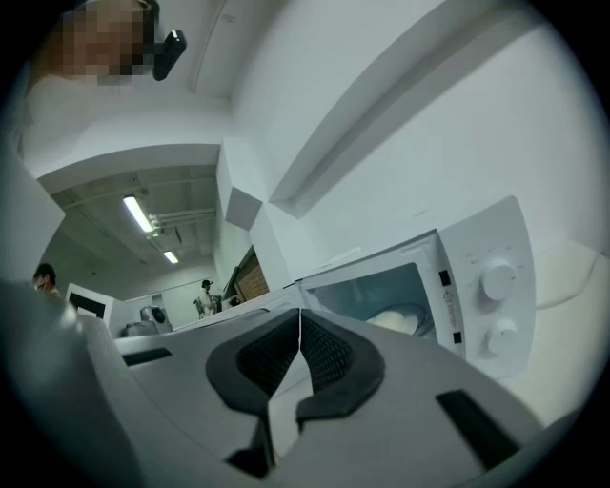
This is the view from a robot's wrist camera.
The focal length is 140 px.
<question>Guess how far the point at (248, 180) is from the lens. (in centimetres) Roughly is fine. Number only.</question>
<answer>83</answer>
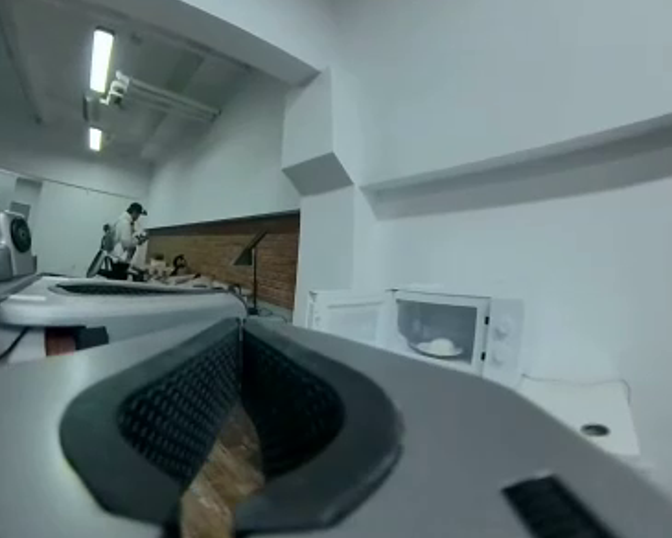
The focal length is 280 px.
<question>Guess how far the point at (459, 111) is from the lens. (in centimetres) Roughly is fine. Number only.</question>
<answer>104</answer>
